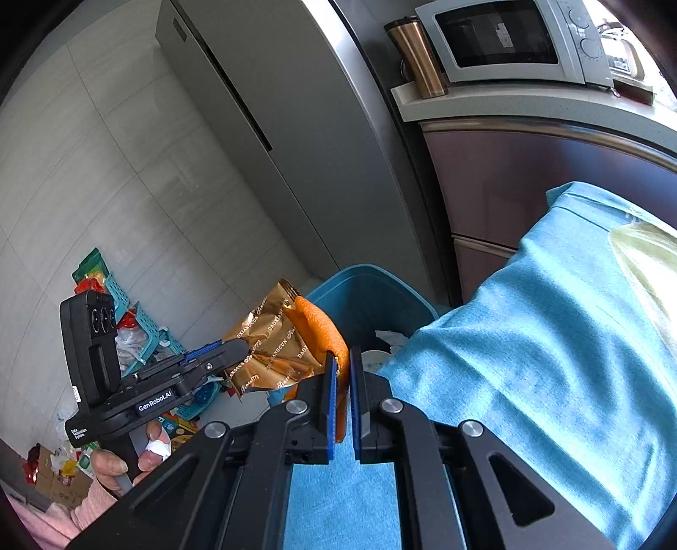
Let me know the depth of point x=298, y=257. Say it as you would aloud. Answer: one hundred forty-six centimetres
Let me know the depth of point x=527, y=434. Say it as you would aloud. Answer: ten centimetres
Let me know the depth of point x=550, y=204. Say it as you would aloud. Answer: twenty-three centimetres
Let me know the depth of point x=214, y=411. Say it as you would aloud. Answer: one hundred twenty centimetres
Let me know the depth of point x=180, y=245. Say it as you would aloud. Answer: one hundred seven centimetres
